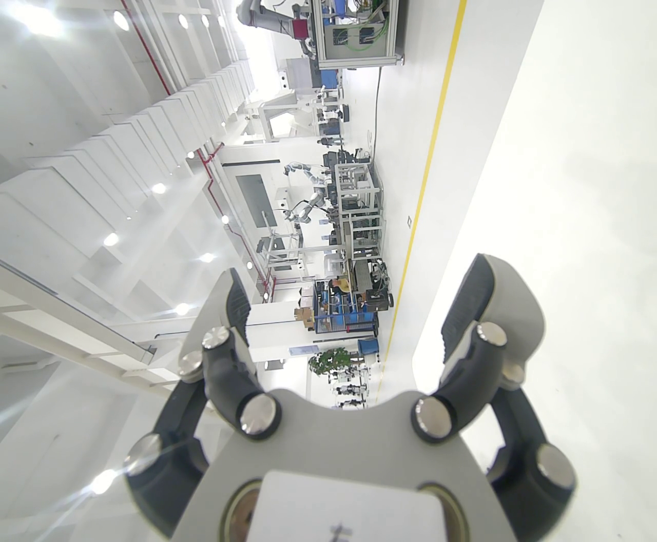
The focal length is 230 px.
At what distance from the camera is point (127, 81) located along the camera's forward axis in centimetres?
401.2

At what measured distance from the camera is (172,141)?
4.11m

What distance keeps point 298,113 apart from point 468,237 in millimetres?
6739

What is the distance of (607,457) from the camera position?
0.649 ft

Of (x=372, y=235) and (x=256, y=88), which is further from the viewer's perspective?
(x=256, y=88)

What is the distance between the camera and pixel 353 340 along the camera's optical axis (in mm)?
5894

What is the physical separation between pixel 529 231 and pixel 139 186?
16.147 ft

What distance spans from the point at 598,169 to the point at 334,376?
732.5 centimetres

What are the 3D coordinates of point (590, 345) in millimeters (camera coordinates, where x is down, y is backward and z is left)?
(84, -207, -220)

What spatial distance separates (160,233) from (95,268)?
1017mm

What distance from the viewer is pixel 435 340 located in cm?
58.9

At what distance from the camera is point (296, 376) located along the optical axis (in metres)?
6.83

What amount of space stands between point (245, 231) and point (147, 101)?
11.835ft

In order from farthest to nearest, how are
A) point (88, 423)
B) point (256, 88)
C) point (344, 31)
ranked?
point (256, 88), point (88, 423), point (344, 31)

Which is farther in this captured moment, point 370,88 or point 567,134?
point 370,88

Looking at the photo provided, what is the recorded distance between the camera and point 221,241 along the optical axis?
6402 millimetres

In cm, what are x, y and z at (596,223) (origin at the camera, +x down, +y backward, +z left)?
(-2.5, -19.4, -21.0)

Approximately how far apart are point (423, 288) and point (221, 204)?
6185 millimetres

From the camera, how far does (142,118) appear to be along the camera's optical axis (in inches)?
141.19

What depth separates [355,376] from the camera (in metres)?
6.49

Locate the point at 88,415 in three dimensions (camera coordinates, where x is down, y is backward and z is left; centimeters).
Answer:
(255.6, -356.4, 408.0)

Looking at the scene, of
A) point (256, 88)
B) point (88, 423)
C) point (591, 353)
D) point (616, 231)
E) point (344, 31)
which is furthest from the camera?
point (256, 88)

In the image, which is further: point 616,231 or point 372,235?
point 372,235
